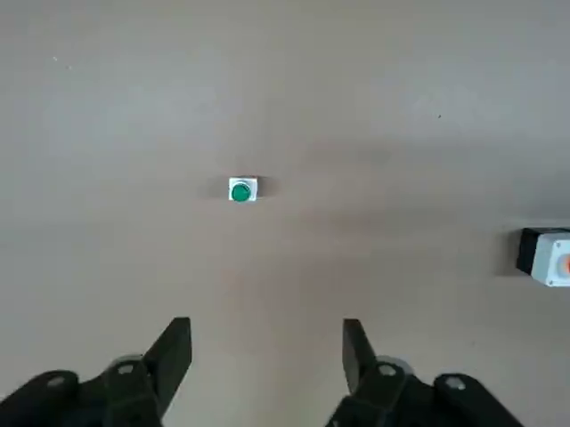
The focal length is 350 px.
For the fingers to line up with the green button switch, the hand should shift 6 centimeters to the left.
The approach-axis offset between the TCP and the green button switch is 29 centimeters.
In image space, the end effector points at the green button switch after moving up.
